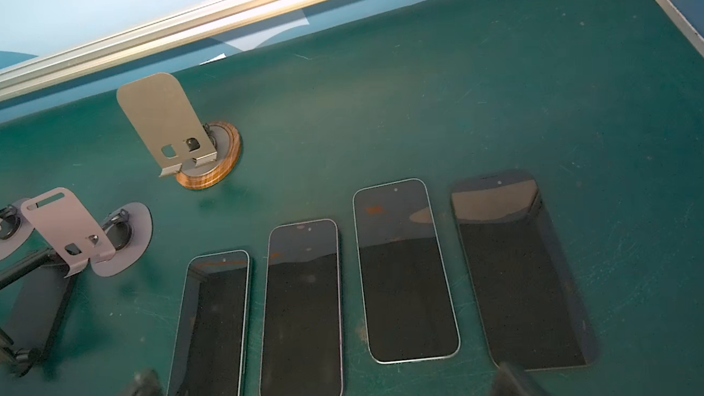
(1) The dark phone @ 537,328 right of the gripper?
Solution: Yep
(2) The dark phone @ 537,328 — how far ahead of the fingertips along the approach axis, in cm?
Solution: Something like 12.6 centimeters.
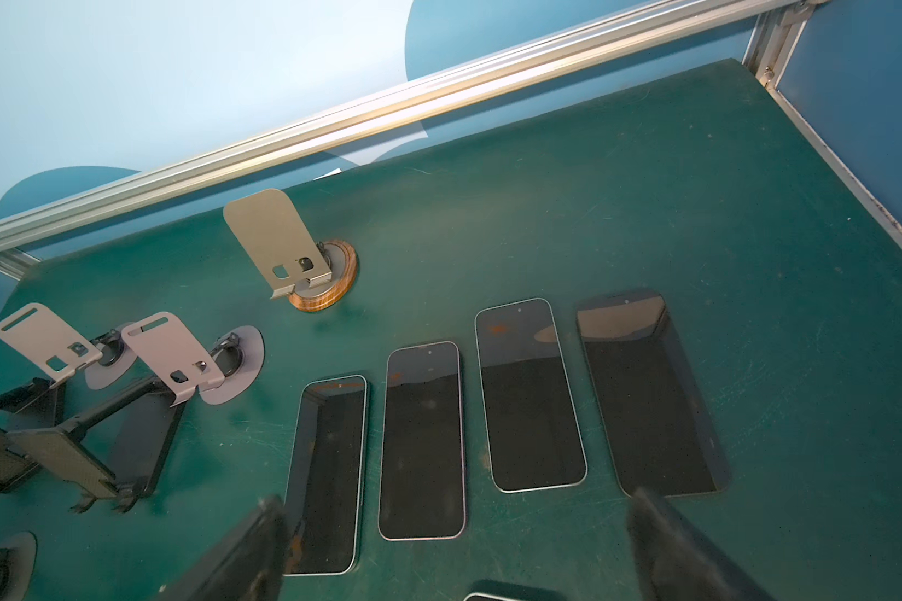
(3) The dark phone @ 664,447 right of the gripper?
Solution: Yep
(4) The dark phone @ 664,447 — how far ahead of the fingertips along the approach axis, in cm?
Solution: Something like 12.6 centimeters.
